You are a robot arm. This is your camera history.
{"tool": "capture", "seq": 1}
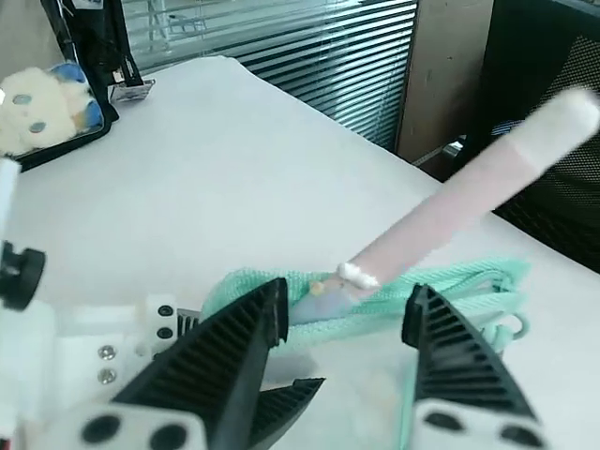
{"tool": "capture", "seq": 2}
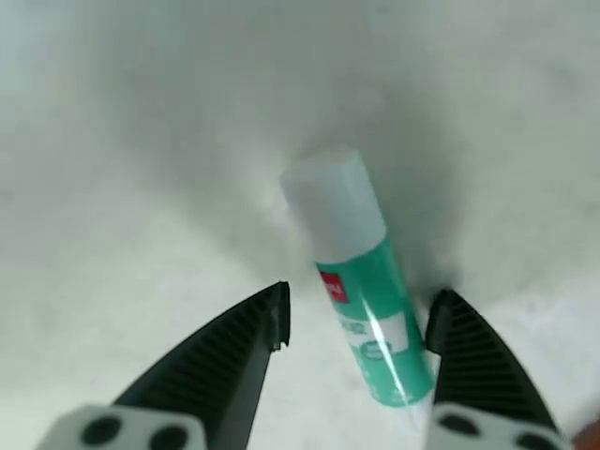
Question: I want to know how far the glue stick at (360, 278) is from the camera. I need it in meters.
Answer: 0.122

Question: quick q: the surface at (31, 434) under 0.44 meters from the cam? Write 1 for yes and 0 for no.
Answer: 1

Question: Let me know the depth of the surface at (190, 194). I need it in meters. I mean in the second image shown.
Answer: 0.127

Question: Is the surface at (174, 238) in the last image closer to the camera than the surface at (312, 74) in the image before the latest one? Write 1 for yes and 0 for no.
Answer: 1

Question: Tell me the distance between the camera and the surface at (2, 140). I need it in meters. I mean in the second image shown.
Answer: 0.122

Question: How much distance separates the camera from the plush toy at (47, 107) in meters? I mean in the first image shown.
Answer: 0.472

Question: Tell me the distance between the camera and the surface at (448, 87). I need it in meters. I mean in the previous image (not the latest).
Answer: 1.243

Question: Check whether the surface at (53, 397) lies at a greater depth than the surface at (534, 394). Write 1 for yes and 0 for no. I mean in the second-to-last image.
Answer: 0

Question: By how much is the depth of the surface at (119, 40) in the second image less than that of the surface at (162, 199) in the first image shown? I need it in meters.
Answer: 0.372

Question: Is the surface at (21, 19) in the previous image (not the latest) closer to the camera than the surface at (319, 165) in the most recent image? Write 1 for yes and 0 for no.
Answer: 0

